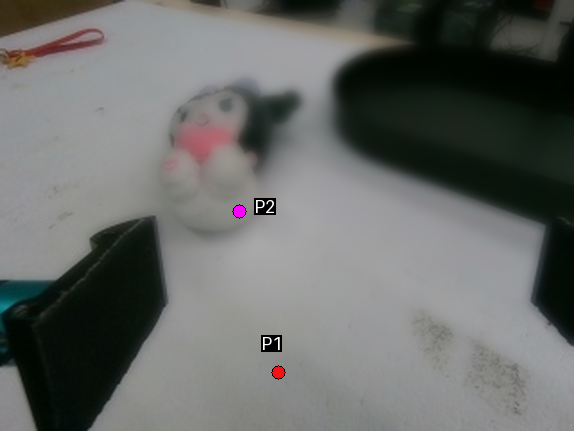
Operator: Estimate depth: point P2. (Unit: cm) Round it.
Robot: 21
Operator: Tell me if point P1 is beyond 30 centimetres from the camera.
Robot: Nope.
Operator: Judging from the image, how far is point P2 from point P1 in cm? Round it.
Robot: 9
